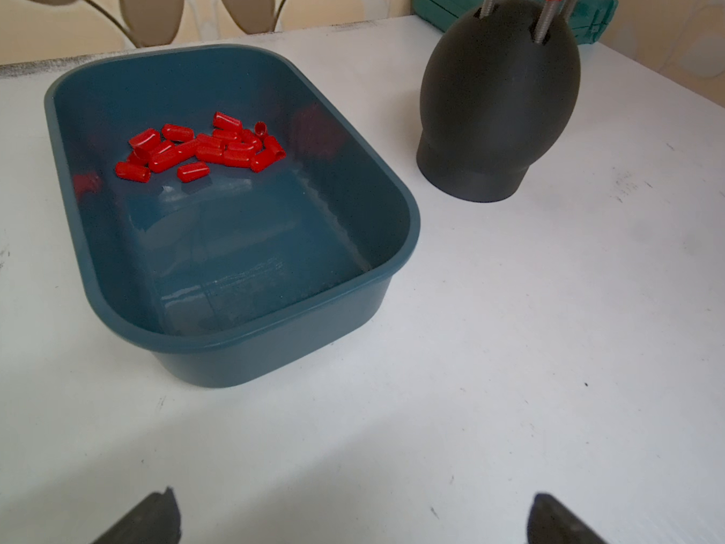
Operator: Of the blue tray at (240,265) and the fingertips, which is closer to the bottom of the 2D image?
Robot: the fingertips
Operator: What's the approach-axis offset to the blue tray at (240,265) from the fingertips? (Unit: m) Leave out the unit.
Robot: 0.169
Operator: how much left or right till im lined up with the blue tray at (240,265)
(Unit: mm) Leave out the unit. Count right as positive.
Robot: -76
